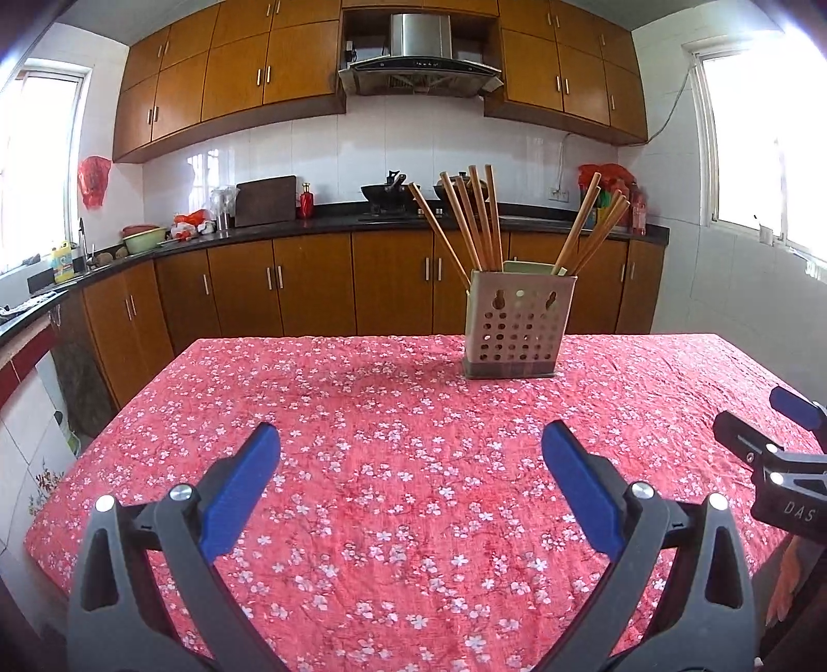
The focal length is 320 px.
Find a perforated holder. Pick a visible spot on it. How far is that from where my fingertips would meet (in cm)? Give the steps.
Where the fingertips would meet: at (411, 420), depth ≈ 13.1 cm
Perforated holder: at (518, 309), depth ≈ 36.9 cm
Forward = object depth - fingertip depth = 36.9 - 13.1 = 23.8 cm
Right of the fingertips ≈ 12.8 cm
Down from the fingertips ≈ -6.9 cm
Total distance = √(forward² + right² + down²) = √(23.8² + 12.8² + (-6.9)²) = 27.9 cm
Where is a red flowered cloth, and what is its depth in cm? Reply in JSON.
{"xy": [412, 535], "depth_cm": 20.2}
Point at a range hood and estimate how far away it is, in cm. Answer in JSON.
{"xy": [420, 64], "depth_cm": 116.7}
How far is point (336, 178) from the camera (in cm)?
176.6
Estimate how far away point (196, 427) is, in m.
0.293
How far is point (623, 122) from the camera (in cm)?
137.3
